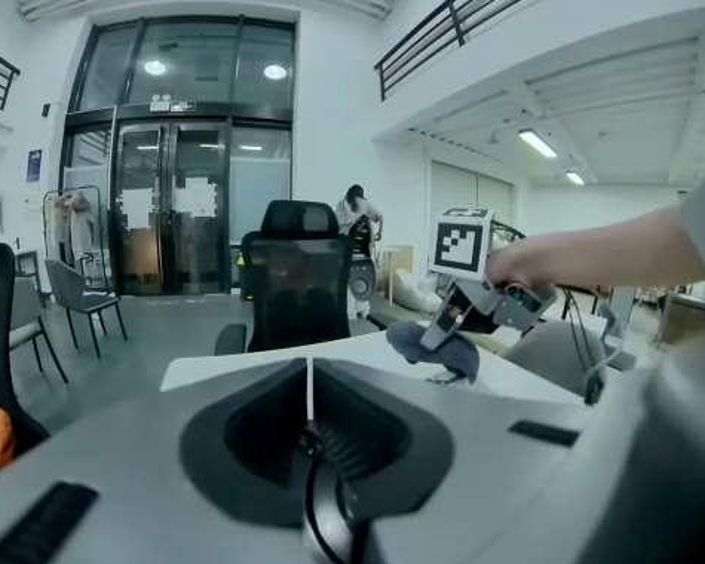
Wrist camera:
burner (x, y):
not in this picture
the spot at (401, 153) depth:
11 ft
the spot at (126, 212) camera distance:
6 ft
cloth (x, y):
(434, 346)
